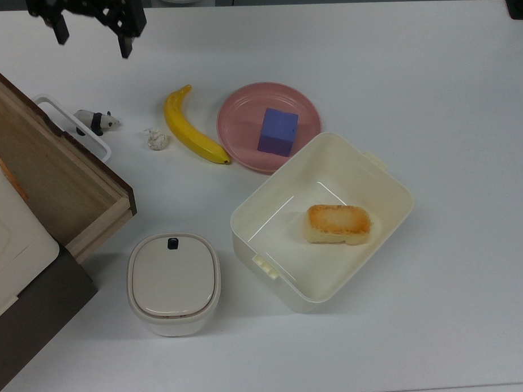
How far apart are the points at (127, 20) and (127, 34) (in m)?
0.030
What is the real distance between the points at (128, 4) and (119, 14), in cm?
4.9
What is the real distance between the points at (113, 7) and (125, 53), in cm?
6.2
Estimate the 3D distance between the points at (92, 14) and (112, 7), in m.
0.031
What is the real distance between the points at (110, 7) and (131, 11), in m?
0.049
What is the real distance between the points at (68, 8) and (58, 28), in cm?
4.9
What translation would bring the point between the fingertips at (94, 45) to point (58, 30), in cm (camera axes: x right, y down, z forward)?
-4.4, -1.5, -1.7
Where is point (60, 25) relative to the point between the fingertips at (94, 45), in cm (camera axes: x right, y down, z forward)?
-4.2, -2.2, -1.5
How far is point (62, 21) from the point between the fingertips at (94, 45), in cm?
5.0
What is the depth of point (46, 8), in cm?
64.8
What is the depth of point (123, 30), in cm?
63.1
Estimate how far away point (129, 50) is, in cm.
66.2
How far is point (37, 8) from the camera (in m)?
0.639
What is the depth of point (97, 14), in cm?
60.9
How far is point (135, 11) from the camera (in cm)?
60.7
